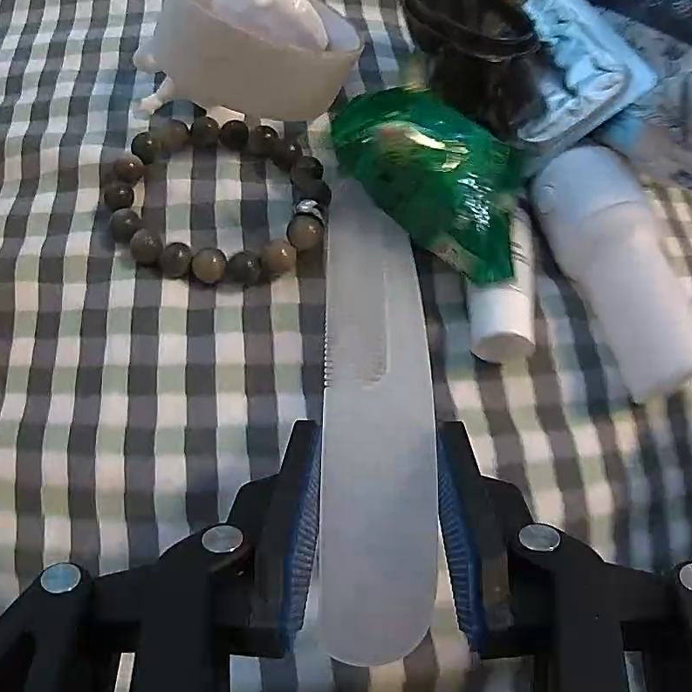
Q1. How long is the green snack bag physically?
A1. 2.7 inches

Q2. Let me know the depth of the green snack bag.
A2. 6.4 inches

